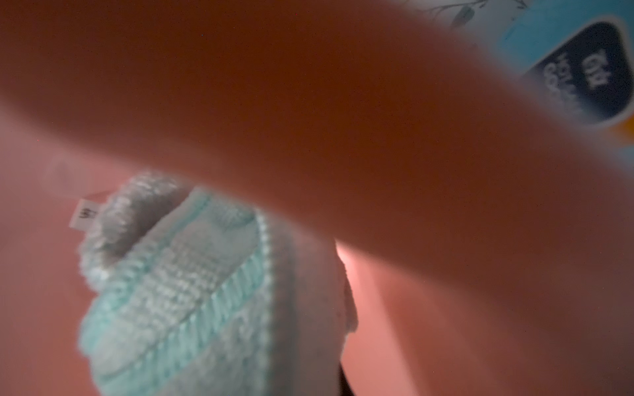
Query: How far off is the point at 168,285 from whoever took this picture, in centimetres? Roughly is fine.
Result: 5
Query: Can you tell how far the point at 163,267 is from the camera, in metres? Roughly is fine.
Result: 0.05
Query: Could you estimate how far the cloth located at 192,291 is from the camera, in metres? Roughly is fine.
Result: 0.05
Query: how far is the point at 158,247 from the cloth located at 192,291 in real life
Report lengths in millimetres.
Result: 15
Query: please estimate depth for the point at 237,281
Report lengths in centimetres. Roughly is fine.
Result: 6
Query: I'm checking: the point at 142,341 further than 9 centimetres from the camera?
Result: No
